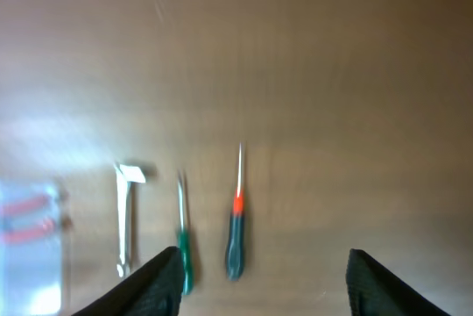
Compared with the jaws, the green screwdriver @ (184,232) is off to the left.
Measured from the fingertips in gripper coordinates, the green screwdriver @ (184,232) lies 3.7 inches left, 5.6 inches down and 7.4 inches forward.
